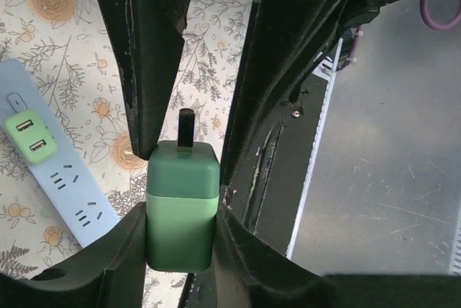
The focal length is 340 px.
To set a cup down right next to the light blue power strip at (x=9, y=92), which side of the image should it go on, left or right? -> left
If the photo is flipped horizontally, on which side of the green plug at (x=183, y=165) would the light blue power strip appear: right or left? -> right
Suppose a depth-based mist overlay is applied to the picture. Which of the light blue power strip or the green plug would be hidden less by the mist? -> the green plug
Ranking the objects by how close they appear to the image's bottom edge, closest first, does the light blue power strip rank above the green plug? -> no
